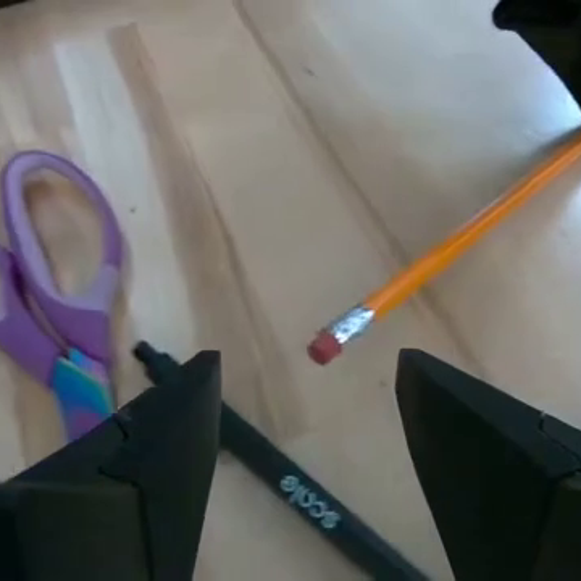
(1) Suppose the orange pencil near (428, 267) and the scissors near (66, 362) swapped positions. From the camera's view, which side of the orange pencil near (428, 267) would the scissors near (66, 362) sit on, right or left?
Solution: right
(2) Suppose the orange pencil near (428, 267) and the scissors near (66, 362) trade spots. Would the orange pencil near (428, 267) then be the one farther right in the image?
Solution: no
